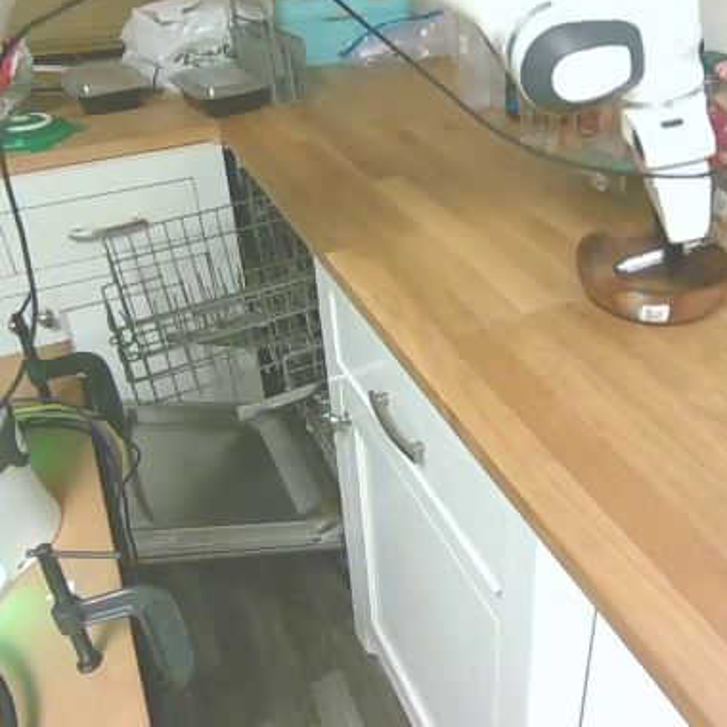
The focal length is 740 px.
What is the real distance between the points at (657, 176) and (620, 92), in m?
0.08
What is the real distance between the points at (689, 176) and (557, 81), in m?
0.15
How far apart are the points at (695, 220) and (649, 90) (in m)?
0.12
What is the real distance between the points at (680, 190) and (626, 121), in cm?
8.4
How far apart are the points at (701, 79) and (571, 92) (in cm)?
13.1
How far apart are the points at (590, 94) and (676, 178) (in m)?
0.11
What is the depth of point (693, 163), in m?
0.66
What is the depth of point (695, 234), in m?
0.69
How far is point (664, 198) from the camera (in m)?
0.67
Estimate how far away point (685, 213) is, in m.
0.67
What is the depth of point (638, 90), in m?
0.67
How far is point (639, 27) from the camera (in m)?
0.62
